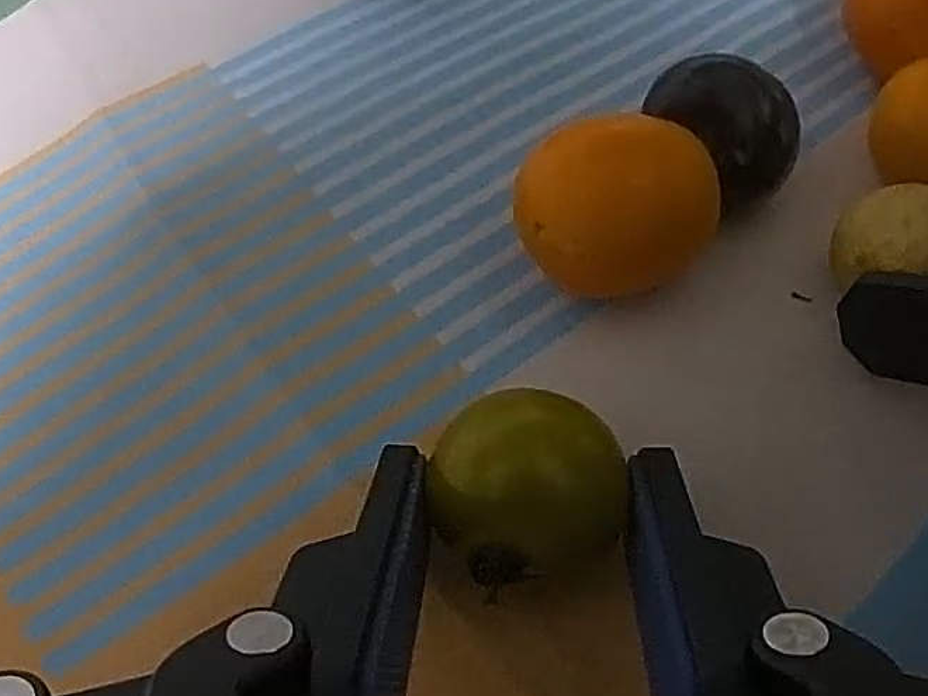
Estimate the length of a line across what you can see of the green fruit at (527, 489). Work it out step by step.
Physical size ~ 2.6 cm
Edges: (503, 390), (549, 575)
Size in the image = sqrt((549 - 503)**2 + (575 - 390)**2) = 191 px
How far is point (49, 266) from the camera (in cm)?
14.9
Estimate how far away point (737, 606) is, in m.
0.083
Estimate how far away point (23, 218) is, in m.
0.155
